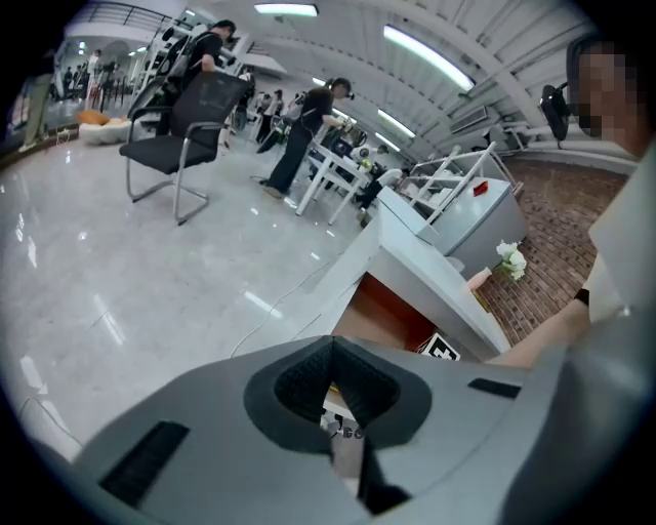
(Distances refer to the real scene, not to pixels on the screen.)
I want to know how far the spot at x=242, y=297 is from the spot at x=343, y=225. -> about 1938 mm
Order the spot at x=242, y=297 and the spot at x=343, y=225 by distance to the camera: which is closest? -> the spot at x=242, y=297
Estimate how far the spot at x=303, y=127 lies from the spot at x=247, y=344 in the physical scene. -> about 1965 mm
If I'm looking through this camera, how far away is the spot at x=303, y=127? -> about 1360 mm
